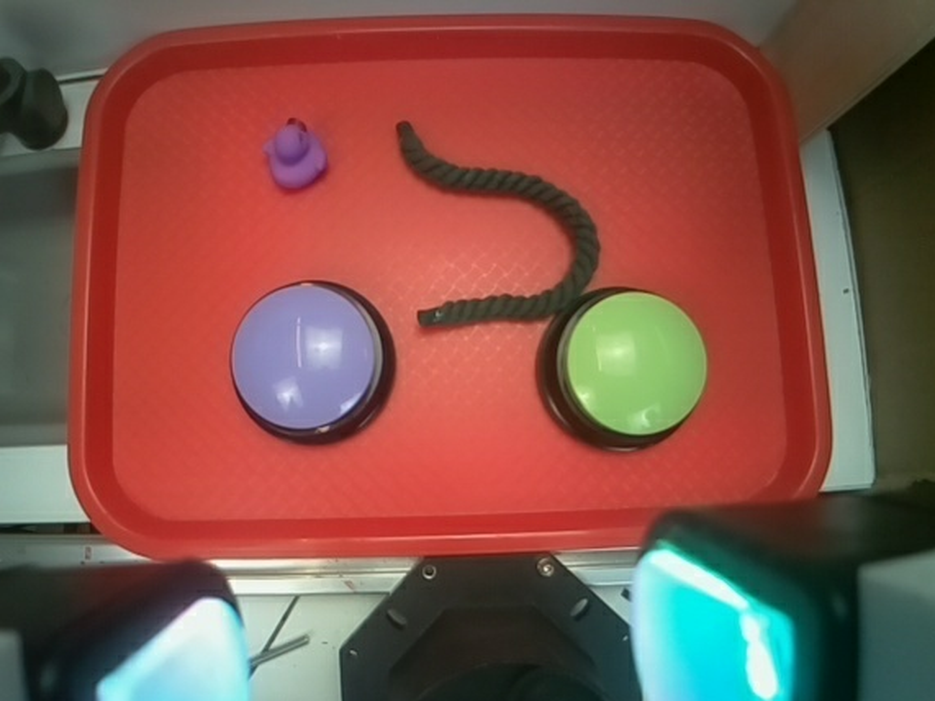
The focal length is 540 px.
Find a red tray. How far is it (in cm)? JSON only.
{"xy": [439, 493], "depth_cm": 28.8}
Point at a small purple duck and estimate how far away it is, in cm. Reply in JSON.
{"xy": [295, 156], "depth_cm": 28.1}
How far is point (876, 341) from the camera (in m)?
0.299
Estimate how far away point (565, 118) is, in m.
0.305
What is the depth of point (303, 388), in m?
0.259
